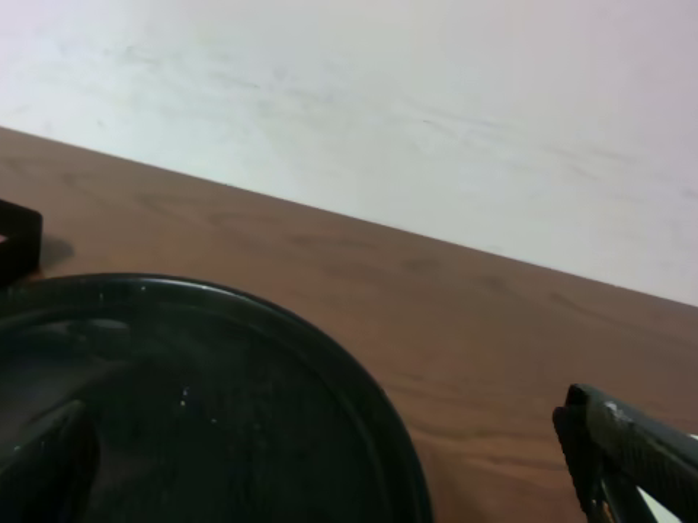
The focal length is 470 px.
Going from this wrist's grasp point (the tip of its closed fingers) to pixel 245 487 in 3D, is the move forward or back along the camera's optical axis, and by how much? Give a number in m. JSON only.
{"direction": "forward", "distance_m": 0.164}

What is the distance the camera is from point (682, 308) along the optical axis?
578mm

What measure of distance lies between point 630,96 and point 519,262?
0.699 ft

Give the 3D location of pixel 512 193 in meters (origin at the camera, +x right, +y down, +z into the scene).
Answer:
(0.194, -0.081, 0.579)

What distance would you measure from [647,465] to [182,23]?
63.9cm

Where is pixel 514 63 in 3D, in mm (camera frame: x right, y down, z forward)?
(178, -215, 522)

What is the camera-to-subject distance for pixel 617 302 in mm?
559

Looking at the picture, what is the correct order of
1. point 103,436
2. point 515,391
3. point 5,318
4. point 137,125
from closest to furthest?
point 103,436, point 5,318, point 515,391, point 137,125

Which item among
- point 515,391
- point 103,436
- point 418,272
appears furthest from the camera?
point 418,272

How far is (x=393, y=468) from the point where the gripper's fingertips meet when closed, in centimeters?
21.1

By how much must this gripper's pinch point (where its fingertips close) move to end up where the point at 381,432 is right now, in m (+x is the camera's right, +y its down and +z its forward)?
(0.028, 0.075, 0.211)

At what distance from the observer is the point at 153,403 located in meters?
0.29

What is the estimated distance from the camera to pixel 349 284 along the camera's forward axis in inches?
18.69

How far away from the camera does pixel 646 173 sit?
21.45 inches

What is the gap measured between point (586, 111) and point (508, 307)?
0.766ft

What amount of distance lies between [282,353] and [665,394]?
32.9 cm

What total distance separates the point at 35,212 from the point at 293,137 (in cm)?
31.3

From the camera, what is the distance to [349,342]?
39.4cm

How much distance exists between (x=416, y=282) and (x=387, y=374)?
157 mm

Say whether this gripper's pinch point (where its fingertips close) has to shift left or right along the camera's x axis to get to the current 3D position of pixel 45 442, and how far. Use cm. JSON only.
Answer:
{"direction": "left", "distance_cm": 4.4}

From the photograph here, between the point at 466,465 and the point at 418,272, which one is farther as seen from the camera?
the point at 418,272

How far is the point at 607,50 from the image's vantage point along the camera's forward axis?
50.4 cm

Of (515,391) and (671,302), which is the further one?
(671,302)

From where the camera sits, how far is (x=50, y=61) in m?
0.61

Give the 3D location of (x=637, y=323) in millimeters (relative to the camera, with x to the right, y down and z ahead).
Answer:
(306, 66, 523)

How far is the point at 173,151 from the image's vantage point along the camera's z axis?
2.085ft

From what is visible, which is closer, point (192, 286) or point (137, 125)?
point (192, 286)
